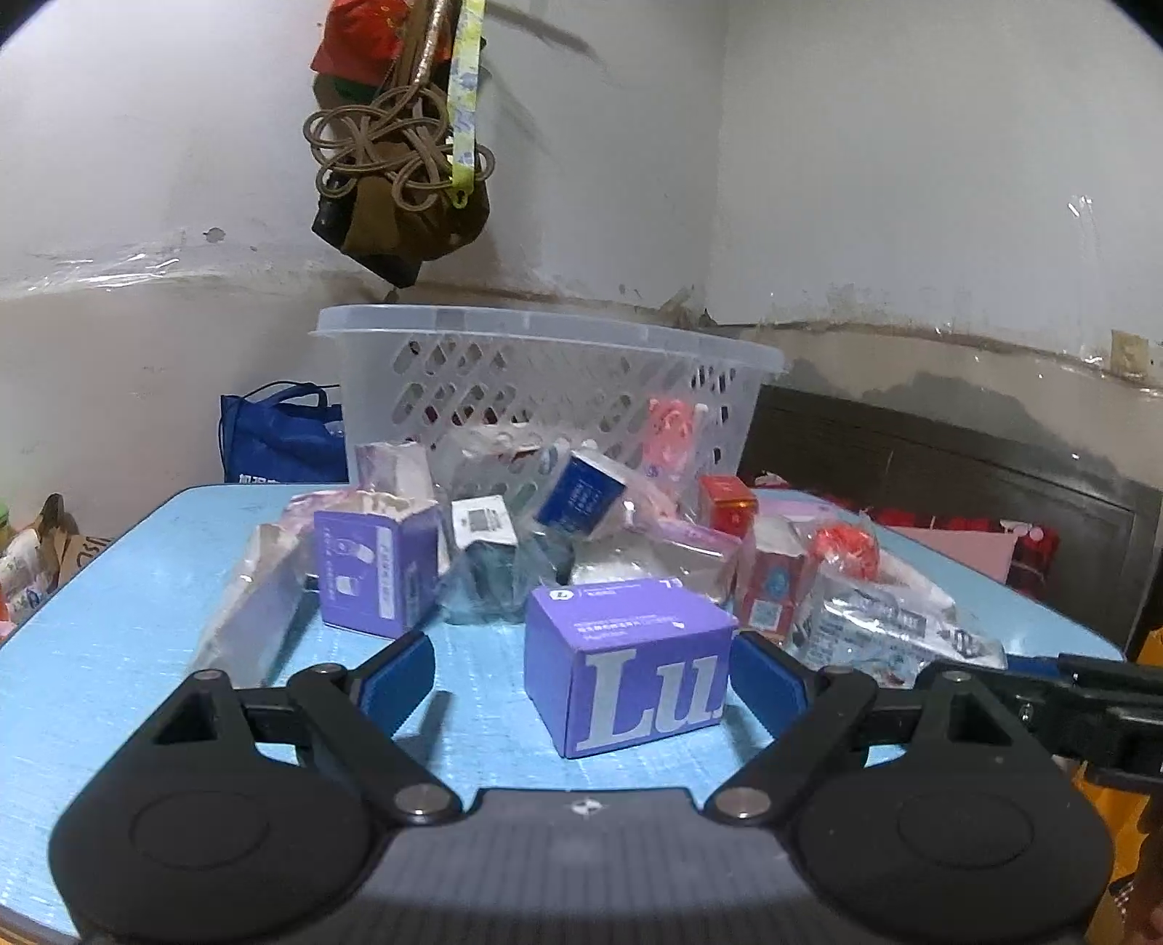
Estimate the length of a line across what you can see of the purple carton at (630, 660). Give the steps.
Physical span ≈ 5.0 cm
Edges: (625, 582), (637, 744)
Apparent span = √((637 - 625)² + (744 - 582)²) = 162 px
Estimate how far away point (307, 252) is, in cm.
79.2
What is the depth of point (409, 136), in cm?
63.2
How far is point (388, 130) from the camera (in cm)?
61.9
